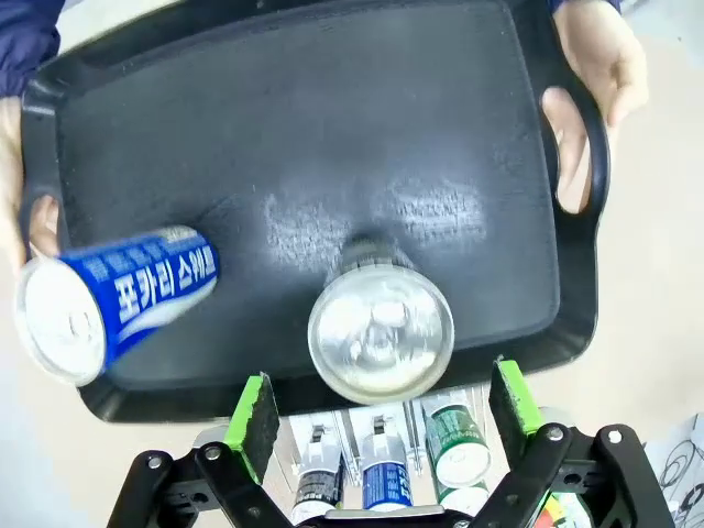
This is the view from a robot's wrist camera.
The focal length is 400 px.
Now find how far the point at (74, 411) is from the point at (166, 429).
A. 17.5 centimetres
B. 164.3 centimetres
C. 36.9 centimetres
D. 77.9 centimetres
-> A
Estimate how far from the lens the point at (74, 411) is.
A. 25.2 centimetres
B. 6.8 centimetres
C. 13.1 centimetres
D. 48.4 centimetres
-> D
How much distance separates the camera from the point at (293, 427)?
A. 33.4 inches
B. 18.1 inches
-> B
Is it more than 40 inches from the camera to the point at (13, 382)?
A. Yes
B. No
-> B
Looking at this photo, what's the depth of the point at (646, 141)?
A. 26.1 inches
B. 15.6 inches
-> B
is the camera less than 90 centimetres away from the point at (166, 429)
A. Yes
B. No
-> A
